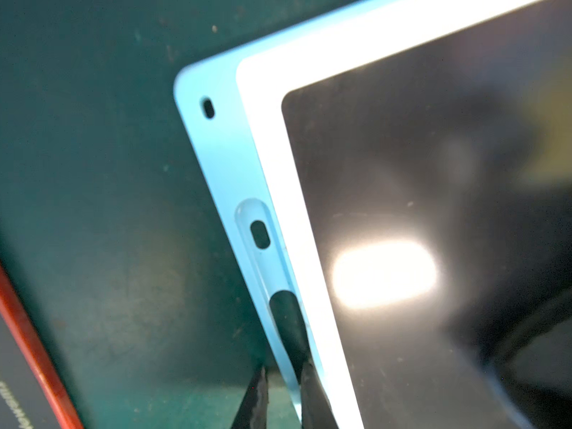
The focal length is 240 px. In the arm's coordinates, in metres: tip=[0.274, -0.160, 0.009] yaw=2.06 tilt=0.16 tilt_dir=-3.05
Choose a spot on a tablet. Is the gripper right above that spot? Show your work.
Tablet: pixel (410, 142)
Where the gripper would land: (284, 364)
Error right in the image ≈ 0.036 m
Error up in the image ≈ 0.078 m
Image right, in the arm's axes = (cos(yaw), sin(yaw)) = (cos(2.06), sin(2.06)) = (-0.470, 0.883)
Image up, in the arm's axes = (-sin(yaw), cos(yaw)) = (-0.883, -0.470)
Move = error right × image right + error up × image up = 0.036 × (-0.470, 0.883) + 0.078 × (-0.883, -0.470) = (-0.086, -0.005) m
Goal = tip + move = (0.274, -0.160) + (-0.086, -0.005) = (0.188, -0.165) m
Length of the move = √((-0.086)² + (-0.005)²) = 0.086 m
Lined up (within 0.02 m)? 0.086 ≥ 0.02, so no
